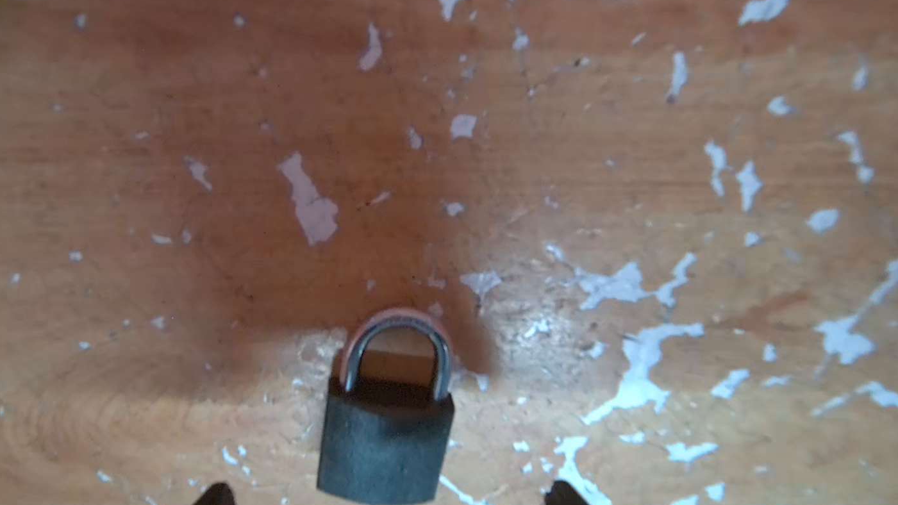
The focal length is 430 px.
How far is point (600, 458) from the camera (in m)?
0.12
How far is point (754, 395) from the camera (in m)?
0.12
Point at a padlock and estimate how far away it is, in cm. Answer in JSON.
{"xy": [386, 426], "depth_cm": 10.4}
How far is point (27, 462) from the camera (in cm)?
12.1
